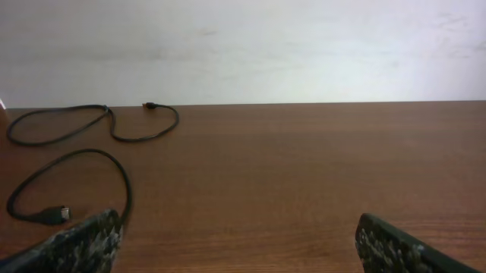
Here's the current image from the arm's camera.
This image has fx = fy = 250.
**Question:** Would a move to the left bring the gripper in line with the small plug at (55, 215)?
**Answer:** yes

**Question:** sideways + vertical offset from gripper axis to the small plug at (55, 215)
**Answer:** left 227 mm, down 142 mm

